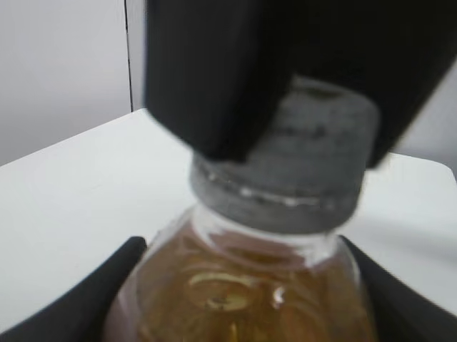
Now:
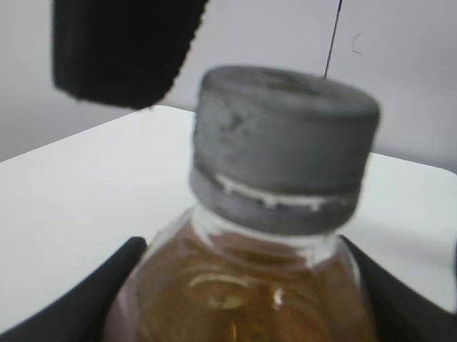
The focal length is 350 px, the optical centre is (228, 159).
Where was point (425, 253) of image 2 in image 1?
[425, 248]
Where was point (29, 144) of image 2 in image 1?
[26, 148]
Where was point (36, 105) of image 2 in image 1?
[32, 109]
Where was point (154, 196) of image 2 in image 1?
[152, 197]
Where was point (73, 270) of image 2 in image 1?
[70, 274]
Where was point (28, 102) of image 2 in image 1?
[23, 106]
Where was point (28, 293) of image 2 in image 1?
[25, 298]
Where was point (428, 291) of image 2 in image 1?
[428, 286]
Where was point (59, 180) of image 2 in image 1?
[56, 184]
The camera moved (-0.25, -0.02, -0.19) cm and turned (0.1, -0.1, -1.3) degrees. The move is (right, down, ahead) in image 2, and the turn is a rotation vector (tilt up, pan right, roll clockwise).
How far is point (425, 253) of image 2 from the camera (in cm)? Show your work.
In image 1: (425, 248)
Lens distortion: small
Without the rotation = (425, 248) rotated by (-0.1, 0.1, 1.3) degrees = (424, 253)
Shift in x = 424 − 425 = -1 px, too small to triangulate
Estimated depth ≈ 34.7 cm
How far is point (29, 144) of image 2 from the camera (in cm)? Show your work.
In image 1: (26, 148)
Lens distortion: small
Without the rotation = (26, 148) rotated by (-0.1, 0.1, 1.3) degrees = (27, 144)
Shift in x = 27 − 29 = -2 px, too small to triangulate
Estimated depth ≈ 58.9 cm
